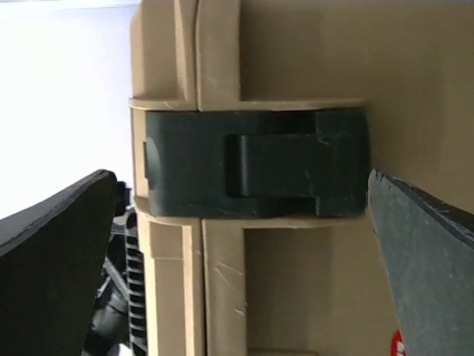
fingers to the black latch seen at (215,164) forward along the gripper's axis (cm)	3.2
